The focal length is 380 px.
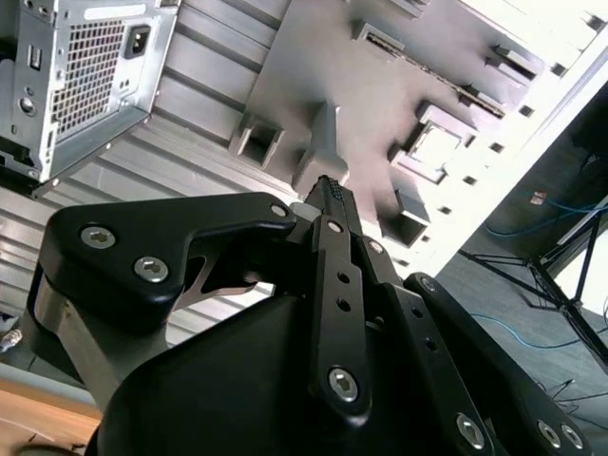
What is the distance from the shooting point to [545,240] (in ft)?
4.571

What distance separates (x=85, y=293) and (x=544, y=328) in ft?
6.408

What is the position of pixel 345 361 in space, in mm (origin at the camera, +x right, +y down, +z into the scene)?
(8, 26, 71)

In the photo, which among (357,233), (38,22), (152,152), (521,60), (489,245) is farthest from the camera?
(489,245)

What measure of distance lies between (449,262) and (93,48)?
57.52 inches

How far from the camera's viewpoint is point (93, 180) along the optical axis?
0.407 meters

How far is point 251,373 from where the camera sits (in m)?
0.068

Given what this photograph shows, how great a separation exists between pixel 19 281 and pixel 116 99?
1.094ft

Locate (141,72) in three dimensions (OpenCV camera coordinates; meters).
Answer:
(-0.143, -0.134, 0.329)

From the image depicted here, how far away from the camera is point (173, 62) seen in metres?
0.340

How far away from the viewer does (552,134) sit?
35.4cm

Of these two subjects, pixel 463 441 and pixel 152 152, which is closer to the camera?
pixel 463 441

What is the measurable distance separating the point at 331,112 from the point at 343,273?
25.2 cm

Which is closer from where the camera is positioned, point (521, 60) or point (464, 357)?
point (464, 357)

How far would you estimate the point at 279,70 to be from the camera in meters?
0.333

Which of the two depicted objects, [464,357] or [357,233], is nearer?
[464,357]

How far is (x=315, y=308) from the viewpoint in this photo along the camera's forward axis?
0.271 ft

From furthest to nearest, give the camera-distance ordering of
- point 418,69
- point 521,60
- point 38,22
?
point 418,69
point 521,60
point 38,22

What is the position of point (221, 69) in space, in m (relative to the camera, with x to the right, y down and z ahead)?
(-0.074, -0.141, 0.341)

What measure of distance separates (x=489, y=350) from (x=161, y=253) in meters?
0.087

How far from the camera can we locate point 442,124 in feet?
1.113

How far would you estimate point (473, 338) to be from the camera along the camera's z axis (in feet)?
0.338
